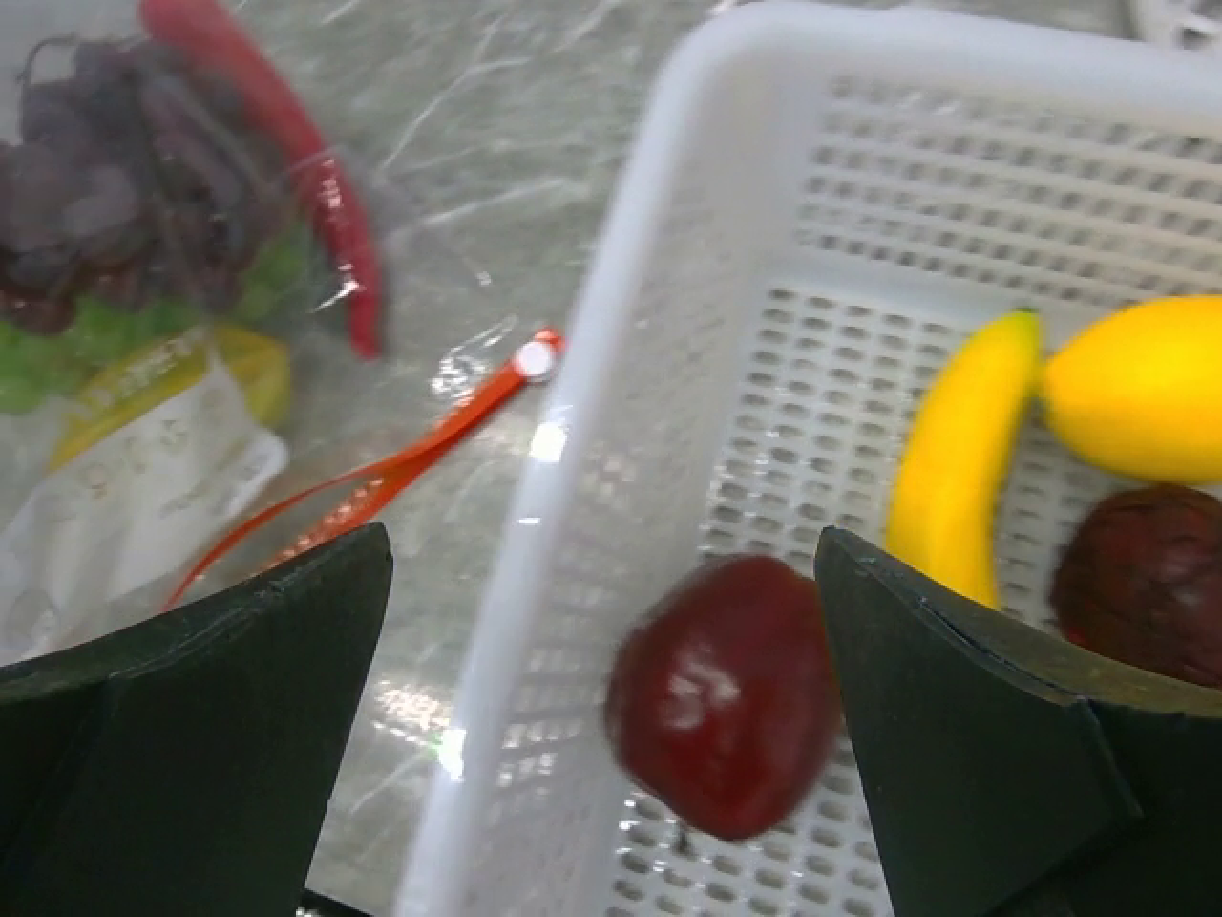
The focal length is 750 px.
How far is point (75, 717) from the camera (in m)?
0.067
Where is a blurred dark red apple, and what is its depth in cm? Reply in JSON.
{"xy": [726, 692], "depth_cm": 21.4}
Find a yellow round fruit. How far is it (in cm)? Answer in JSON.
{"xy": [1146, 383], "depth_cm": 23.3}
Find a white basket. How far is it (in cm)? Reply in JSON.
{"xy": [573, 440], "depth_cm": 20.6}
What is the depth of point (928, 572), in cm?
24.6
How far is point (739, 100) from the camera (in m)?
0.239
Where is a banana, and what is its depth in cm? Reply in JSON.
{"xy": [965, 449], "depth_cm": 25.7}
